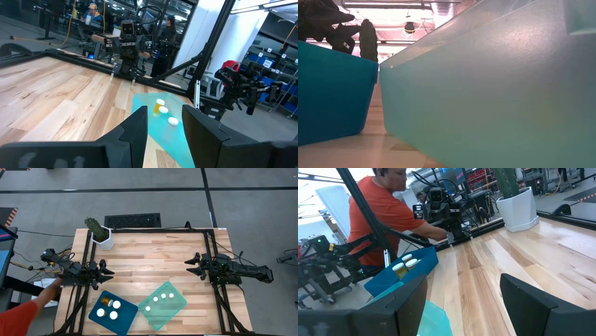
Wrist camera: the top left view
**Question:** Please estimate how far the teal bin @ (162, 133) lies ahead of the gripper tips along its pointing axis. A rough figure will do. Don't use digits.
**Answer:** two hundred twenty-two millimetres

